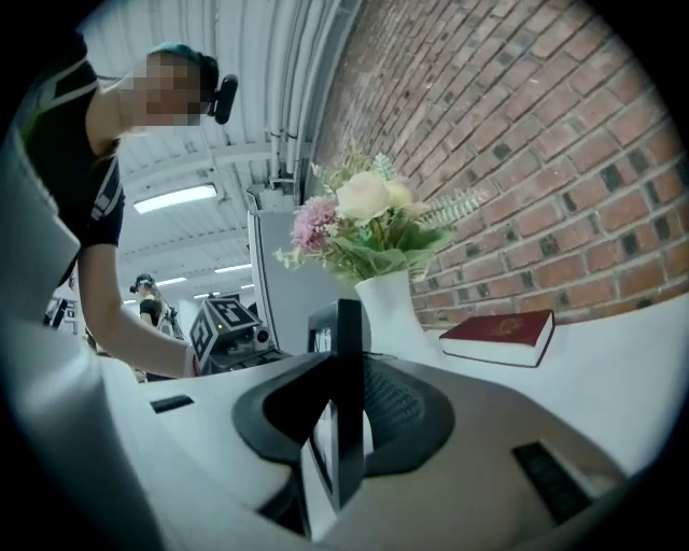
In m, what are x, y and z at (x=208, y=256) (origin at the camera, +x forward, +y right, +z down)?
(3.650, -3.695, -0.385)

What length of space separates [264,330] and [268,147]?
2.221m

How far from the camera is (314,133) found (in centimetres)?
142.1

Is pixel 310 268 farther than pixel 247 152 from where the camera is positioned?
No

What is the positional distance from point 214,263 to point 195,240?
1351 millimetres

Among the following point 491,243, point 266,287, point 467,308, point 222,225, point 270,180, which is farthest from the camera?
point 222,225

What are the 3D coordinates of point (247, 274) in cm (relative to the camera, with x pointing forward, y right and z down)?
(442.6, -290.0, 12.6)

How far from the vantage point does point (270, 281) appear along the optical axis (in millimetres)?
756

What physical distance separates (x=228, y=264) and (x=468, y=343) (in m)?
5.340

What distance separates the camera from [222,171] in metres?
1.719

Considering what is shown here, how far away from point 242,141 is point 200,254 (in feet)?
11.026

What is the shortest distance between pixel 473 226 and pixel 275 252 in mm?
833

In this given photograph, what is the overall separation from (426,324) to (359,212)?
61.8 centimetres

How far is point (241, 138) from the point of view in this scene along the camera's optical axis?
140.2 centimetres

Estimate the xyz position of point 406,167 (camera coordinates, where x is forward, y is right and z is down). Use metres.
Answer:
(0.530, 0.236, -0.392)

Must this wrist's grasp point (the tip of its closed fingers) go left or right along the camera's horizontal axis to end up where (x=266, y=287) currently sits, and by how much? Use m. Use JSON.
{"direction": "left", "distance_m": 0.370}

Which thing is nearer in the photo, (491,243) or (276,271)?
(491,243)

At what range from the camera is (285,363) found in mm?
81

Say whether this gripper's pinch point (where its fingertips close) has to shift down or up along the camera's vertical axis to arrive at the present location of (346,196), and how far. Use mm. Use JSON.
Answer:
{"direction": "up", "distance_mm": 107}

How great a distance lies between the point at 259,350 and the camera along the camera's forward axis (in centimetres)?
20.0

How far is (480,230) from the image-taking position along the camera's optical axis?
34.5 centimetres

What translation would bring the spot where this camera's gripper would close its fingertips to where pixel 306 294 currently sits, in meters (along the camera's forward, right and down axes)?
(0.690, -0.183, 0.066)

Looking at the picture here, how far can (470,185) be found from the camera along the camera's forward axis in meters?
0.337

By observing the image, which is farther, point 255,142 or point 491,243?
point 255,142

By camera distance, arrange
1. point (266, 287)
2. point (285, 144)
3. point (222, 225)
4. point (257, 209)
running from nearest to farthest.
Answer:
point (266, 287) < point (285, 144) < point (257, 209) < point (222, 225)

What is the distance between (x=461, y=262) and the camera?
416 mm

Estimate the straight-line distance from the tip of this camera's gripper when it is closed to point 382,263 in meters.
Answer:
0.074
